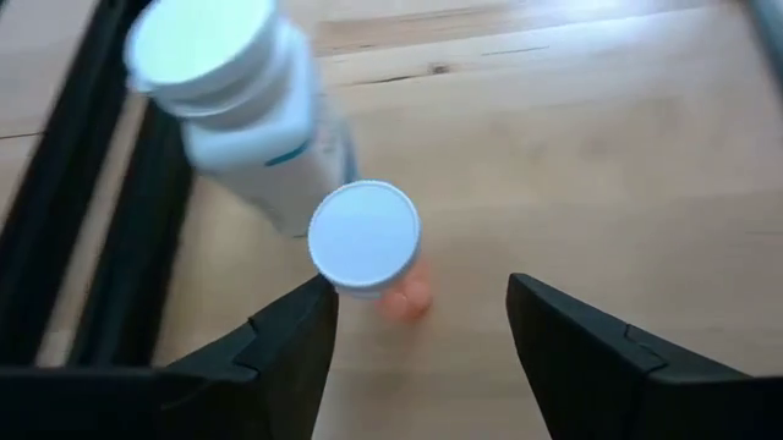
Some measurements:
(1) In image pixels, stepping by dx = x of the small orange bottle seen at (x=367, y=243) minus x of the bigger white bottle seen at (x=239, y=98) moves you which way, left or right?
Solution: right
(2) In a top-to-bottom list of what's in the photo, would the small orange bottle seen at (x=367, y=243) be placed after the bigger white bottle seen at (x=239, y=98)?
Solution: yes
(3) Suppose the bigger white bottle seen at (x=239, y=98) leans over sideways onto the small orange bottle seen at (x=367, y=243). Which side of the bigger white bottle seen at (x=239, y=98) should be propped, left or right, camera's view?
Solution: right
